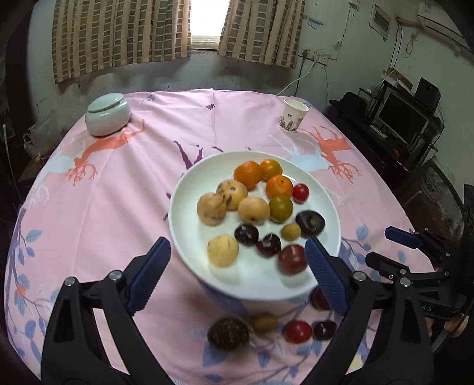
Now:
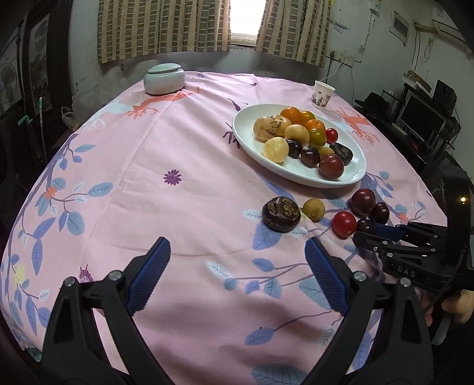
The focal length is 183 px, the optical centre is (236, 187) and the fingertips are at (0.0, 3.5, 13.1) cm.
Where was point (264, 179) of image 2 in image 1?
[208, 291]
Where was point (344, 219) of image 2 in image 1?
[298, 332]
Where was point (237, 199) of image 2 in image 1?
[182, 318]
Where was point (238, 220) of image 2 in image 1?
[185, 341]
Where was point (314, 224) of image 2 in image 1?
[265, 339]
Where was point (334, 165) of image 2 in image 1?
[296, 264]
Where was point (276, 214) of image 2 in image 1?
[220, 342]
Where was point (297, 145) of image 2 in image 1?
[251, 234]
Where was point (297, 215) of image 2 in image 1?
[244, 338]
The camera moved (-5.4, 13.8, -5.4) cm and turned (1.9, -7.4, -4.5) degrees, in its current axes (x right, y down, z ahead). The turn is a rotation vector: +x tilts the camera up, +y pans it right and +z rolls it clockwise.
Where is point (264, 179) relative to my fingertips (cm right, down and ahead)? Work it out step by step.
Same point in image 1: (208, 291)
Lens distortion: too large to triangulate
Depth ≈ 24.1 cm
Right of the camera ≈ 3.6 cm
Down from the camera ≈ -1.2 cm
From the fingertips = (right, down, depth) - fingertips = (3.6, -1.2, 24.1) - (0.0, 3.5, 13.1) = (3.6, -4.7, 11.0) cm
If I closed now, would that point be between the fingertips? no
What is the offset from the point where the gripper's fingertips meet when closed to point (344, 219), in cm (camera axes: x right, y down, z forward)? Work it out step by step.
Same point in image 1: (298, 332)
Lens distortion: too large to triangulate
Depth ≈ 18.6 cm
Right of the camera ≈ 12.7 cm
Down from the camera ≈ 3.7 cm
From the fingertips = (right, down, depth) - fingertips = (12.7, 3.7, 18.6) - (0.0, 3.5, 13.1) = (12.7, 0.2, 5.5) cm
If I closed now, would that point be between the fingertips? no
